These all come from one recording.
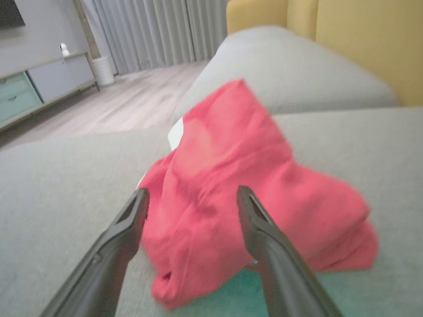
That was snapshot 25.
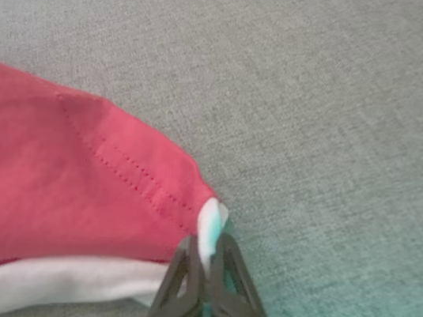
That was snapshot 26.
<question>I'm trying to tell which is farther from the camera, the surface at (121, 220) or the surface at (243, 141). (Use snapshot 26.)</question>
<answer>The more distant is the surface at (243, 141).</answer>
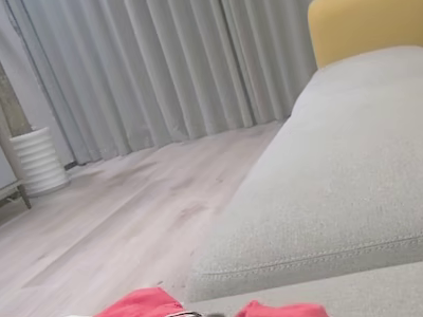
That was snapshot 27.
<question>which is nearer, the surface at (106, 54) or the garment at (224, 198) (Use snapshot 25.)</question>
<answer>The garment at (224, 198) is closer.</answer>
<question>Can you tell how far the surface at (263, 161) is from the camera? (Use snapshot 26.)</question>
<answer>That's 11.9 cm.</answer>
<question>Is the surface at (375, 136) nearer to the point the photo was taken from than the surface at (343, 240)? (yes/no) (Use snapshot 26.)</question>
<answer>no</answer>
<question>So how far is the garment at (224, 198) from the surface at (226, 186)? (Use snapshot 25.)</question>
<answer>roughly 0.8 cm</answer>
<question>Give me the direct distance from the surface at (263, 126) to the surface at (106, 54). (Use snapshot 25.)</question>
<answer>My estimate is 413.7 cm.</answer>
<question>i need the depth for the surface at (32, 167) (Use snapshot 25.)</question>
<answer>34.2 cm or so.</answer>
